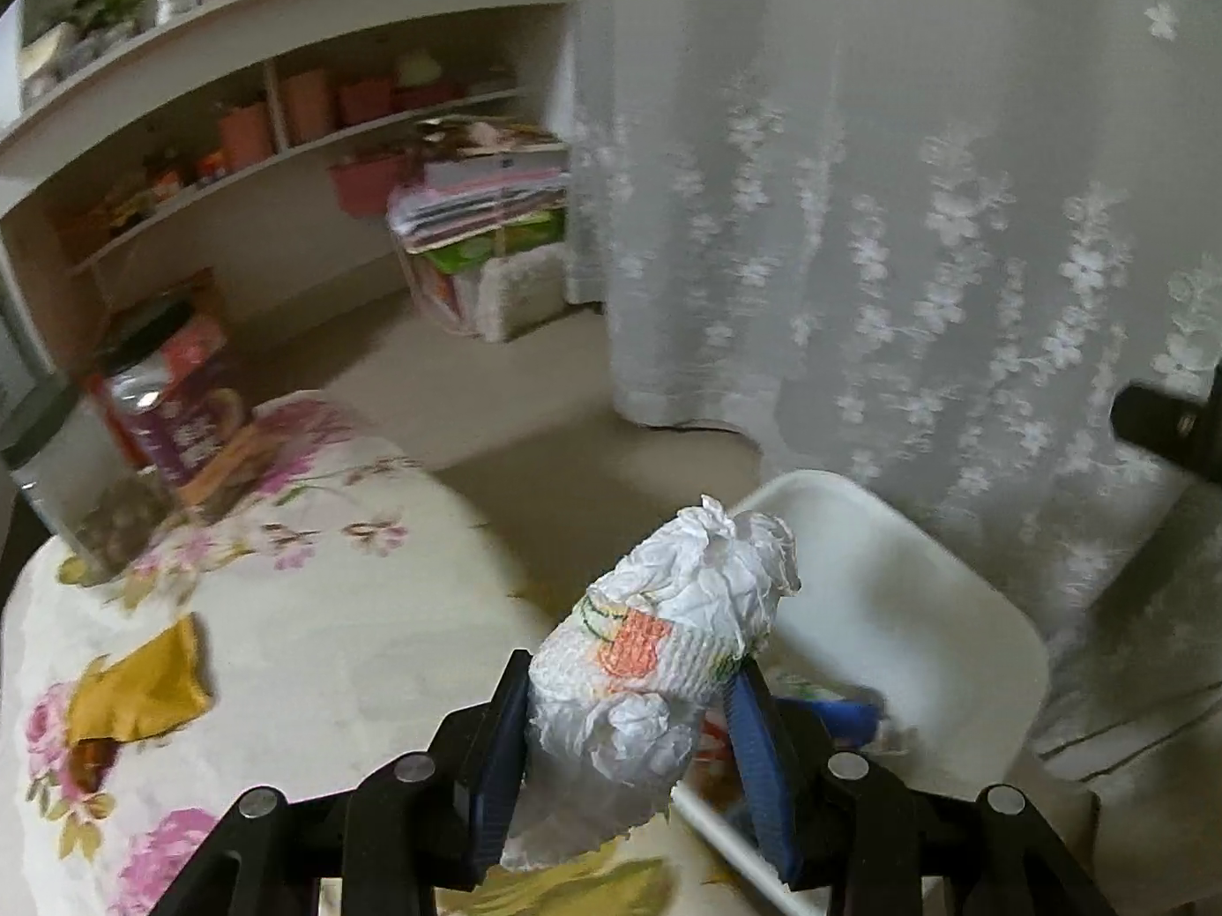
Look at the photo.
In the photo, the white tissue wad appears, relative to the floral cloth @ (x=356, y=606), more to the right.
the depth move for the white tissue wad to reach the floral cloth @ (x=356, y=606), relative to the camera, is farther
